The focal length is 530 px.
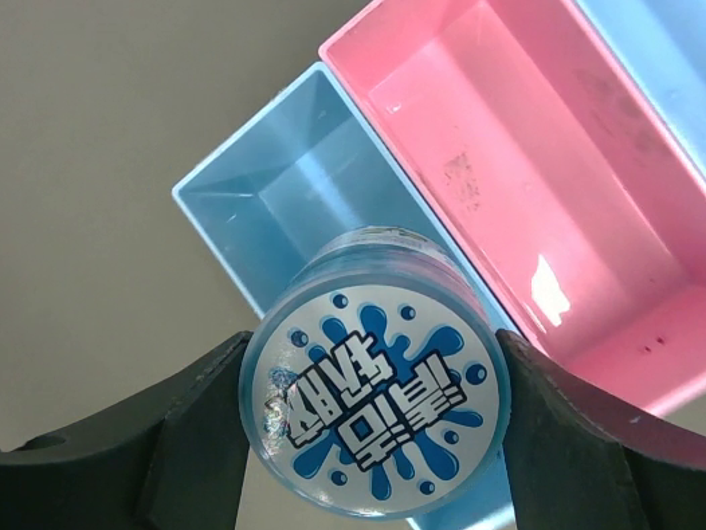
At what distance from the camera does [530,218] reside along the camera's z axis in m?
0.24

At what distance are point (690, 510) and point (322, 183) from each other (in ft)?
0.72

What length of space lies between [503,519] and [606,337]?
3.85 inches

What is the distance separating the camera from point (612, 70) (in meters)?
0.17

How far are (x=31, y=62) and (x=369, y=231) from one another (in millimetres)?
230

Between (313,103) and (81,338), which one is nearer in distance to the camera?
(313,103)

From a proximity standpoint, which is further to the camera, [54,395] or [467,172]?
[54,395]

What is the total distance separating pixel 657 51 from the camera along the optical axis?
224mm

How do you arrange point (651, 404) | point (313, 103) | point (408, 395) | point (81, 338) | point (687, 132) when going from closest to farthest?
point (408, 395), point (651, 404), point (313, 103), point (687, 132), point (81, 338)

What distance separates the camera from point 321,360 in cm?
11.6

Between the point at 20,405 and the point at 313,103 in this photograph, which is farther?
the point at 20,405

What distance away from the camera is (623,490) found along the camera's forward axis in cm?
6.4

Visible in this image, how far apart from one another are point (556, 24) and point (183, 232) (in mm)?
195

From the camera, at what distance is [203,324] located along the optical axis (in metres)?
0.28

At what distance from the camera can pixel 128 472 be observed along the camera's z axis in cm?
7.2

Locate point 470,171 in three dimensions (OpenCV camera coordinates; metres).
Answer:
(0.054, -0.043, 0.241)

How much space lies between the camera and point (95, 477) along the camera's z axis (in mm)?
64

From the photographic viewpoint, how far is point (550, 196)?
236 millimetres

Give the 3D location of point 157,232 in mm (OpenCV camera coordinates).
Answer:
(-101, -17, 276)

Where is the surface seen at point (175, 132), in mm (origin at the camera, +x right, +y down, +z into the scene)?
(-90, -67, 269)

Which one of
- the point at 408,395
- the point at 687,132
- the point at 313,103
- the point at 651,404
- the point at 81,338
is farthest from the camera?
the point at 81,338

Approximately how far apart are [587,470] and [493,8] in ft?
0.70

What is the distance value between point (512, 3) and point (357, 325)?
164 mm
